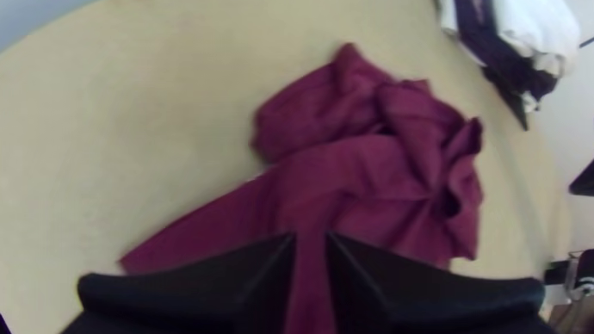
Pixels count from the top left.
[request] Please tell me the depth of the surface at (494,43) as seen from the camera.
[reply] 35.6 cm
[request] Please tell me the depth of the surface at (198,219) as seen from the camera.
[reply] 18.7 cm
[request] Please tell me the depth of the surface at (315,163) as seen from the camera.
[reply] 20.1 cm
